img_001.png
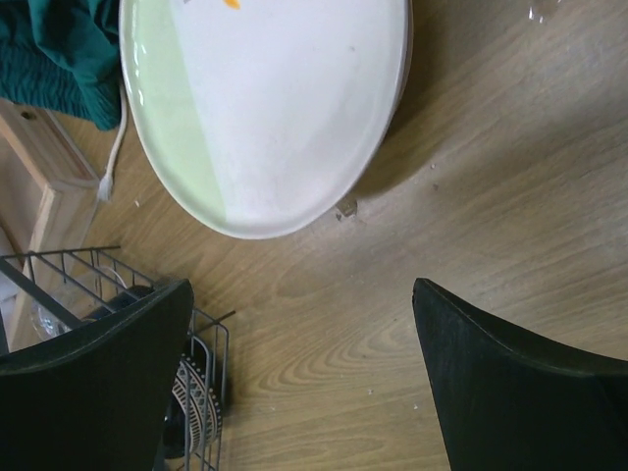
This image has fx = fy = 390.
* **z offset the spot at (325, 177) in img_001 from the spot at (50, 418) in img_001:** 131 millimeters
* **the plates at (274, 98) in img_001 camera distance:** 211 millimeters
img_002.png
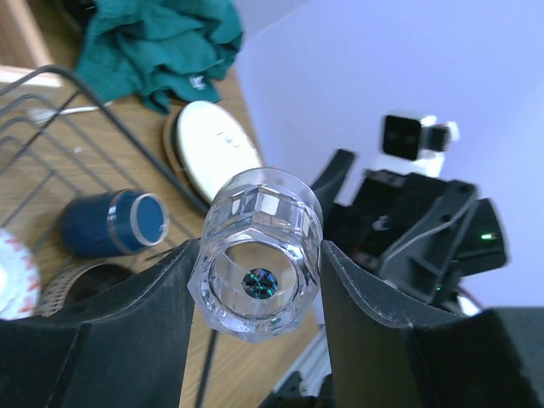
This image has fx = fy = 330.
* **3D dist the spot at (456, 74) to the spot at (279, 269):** 709 millimeters
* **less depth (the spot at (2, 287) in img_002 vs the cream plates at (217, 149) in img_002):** The spot at (2, 287) in img_002
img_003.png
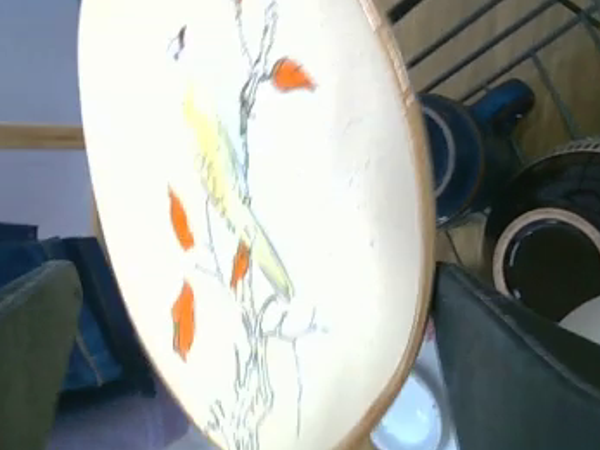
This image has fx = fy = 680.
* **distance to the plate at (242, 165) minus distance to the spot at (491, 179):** -98 millimeters
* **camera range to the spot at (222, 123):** 222 millimeters
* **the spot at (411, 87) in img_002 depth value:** 701 millimeters
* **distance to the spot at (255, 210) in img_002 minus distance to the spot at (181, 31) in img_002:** -379 millimeters
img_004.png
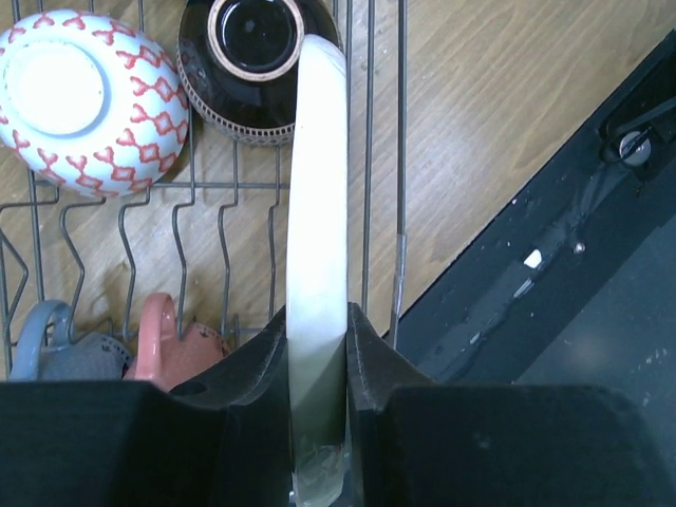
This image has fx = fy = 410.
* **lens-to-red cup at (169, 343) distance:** 250 millimeters
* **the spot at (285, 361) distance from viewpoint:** 100 millimeters
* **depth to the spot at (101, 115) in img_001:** 349 millimeters
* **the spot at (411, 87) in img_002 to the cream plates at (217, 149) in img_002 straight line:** 444 millimeters
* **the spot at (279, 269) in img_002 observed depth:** 134 millimeters
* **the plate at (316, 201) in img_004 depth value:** 115 millimeters
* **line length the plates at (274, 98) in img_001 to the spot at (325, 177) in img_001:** 54 millimeters
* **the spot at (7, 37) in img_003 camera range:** 596 millimeters
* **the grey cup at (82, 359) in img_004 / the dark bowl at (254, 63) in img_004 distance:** 211 millimeters
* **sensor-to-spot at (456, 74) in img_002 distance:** 664 millimeters
